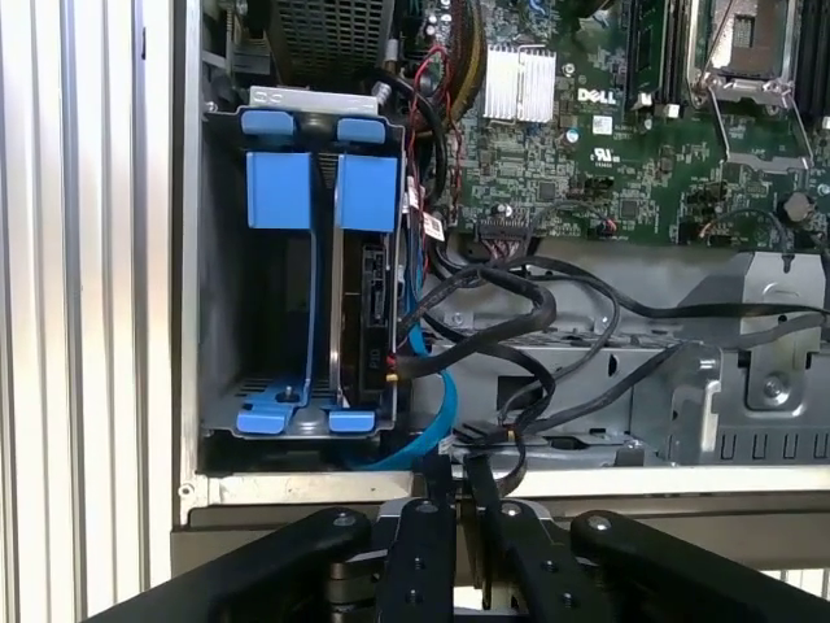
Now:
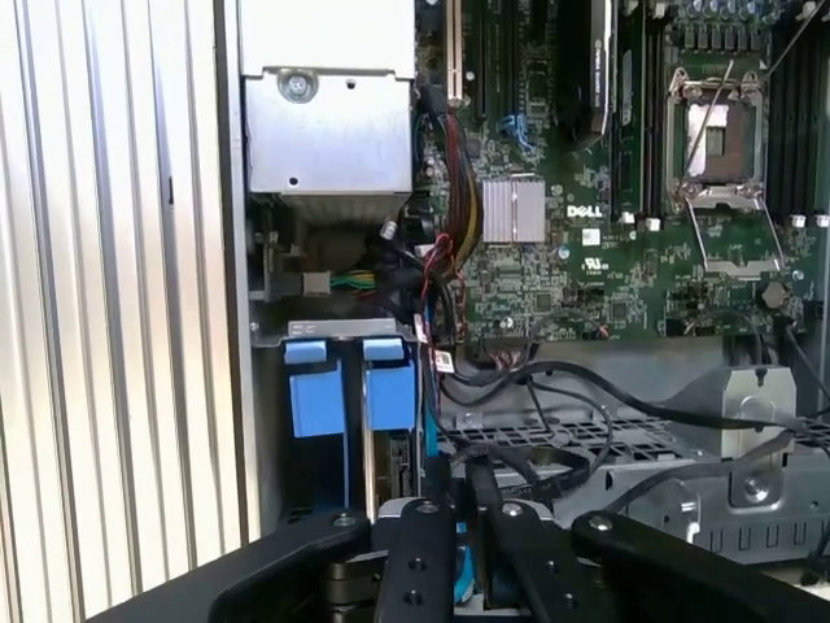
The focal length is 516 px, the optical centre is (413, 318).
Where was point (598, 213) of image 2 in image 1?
[611, 100]
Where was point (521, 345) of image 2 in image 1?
[521, 236]
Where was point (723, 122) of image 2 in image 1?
[752, 12]
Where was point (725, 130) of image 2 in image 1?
[754, 21]
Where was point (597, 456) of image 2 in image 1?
[600, 341]
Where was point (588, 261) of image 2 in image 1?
[597, 151]
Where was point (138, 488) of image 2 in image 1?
[86, 368]
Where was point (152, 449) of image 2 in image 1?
[104, 325]
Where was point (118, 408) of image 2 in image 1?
[70, 275]
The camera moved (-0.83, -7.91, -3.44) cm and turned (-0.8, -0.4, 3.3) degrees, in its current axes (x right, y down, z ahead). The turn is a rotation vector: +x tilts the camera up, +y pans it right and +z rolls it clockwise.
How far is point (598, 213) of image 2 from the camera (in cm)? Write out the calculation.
In image 1: (611, 100)
Lens distortion: small
With the camera's turn undone = (611, 100) rotated by (0.8, 0.4, -3.3) degrees = (603, 80)
Disparity in y = 80 - 213 = -133 px
Pixels from centre = 80 - 318 = -238 px
Depth = (focal length * move down - pixels from centre * move ahead) / disparity = (516 * (-7.91) - (-238) * (-3.44)) / (-133) = (-4081.56 - 818.72) / (-133) = -4900.28 / (-133) = 36.8 cm
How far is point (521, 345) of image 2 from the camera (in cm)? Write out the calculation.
In image 1: (521, 236)
Lens distortion: small
With the camera's turn undone = (521, 236) rotated by (0.8, 0.4, -3.3) degrees = (520, 222)
Disparity in y = 222 - 345 = -123 px
Pixels from centre = 222 - 318 = -96 px
Depth = (focal length * move down - pixels from centre * move ahead) / disparity = (516 * (-7.91) - (-96) * (-3.44)) / (-123) = (-4081.56 - 330.24) / (-123) = -4411.8 / (-123) = 35.9 cm
